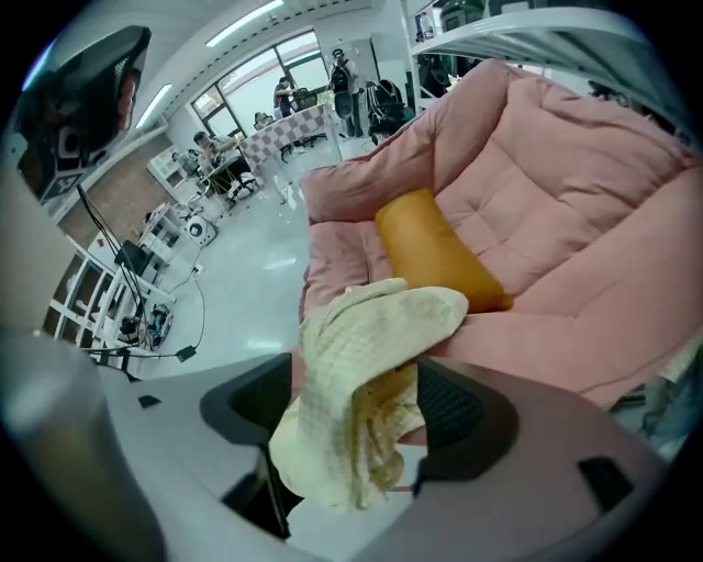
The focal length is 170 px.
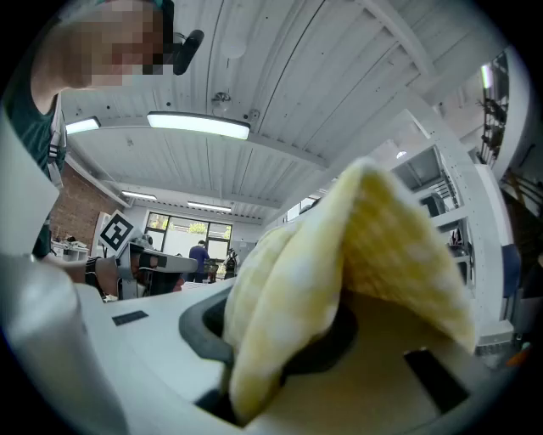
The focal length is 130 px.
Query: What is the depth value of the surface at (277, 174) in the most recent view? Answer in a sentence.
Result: It's 262.2 cm away.
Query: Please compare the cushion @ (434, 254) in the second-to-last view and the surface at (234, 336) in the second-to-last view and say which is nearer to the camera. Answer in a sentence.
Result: That would be the cushion @ (434, 254) in the second-to-last view.
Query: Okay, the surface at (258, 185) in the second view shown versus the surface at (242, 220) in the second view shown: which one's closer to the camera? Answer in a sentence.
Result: The nearer one is the surface at (258, 185) in the second view shown.
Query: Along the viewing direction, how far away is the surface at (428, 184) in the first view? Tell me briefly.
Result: 41.1 cm, roughly.
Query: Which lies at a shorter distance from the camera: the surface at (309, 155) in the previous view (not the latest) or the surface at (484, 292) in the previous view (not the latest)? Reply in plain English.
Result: The surface at (484, 292) in the previous view (not the latest), I think.
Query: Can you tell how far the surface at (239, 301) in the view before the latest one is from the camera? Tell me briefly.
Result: Roughly 107.3 cm from the viewpoint.
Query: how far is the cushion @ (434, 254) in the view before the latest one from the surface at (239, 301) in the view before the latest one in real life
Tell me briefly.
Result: Just about 128.1 cm.
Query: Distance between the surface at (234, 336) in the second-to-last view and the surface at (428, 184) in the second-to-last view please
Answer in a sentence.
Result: My estimate is 129.7 cm.
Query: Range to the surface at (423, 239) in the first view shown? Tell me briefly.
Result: Somewhere near 29.3 cm.
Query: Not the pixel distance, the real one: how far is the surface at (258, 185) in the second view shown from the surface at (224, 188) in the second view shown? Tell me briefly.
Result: Approximately 91.6 cm.
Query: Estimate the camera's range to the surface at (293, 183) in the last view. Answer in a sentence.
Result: I'd estimate 289.2 cm.
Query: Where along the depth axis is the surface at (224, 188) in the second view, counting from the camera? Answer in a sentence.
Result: It's roughly 316.6 cm from the lens.
